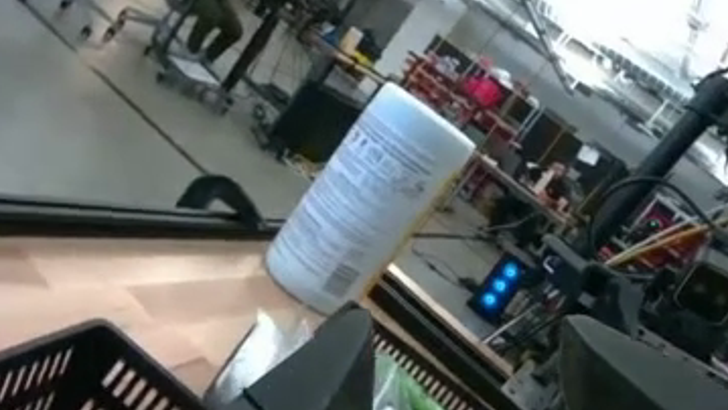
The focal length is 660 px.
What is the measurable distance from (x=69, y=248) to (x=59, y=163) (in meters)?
2.583

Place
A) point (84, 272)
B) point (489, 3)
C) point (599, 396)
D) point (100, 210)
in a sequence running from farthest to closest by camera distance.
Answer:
point (489, 3)
point (100, 210)
point (84, 272)
point (599, 396)

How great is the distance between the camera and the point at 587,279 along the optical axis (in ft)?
1.759

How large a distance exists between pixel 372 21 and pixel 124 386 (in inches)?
187.00

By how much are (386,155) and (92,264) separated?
0.263 meters

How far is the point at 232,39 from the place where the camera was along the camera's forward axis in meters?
4.602

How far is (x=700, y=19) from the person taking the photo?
4.113 metres

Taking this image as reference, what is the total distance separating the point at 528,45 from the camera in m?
4.682

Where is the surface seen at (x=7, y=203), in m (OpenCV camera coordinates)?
(-0.226, 0.000, 0.432)

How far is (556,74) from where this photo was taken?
462.9 centimetres

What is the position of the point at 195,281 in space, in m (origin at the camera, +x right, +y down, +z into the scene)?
(-0.135, 0.062, 0.541)

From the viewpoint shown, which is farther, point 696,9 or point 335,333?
point 696,9

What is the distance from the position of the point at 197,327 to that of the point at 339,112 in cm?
432.2

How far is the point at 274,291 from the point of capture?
24.44 inches

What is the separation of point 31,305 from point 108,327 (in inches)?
4.01

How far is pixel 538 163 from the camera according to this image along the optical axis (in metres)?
4.756

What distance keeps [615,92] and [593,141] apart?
37.0cm

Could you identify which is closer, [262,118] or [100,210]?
[100,210]

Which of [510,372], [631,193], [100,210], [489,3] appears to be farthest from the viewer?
[489,3]

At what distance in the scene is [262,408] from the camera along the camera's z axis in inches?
2.82

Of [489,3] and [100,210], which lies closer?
[100,210]

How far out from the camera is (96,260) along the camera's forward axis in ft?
1.549

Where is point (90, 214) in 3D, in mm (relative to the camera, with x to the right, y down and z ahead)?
(-196, 7, 486)
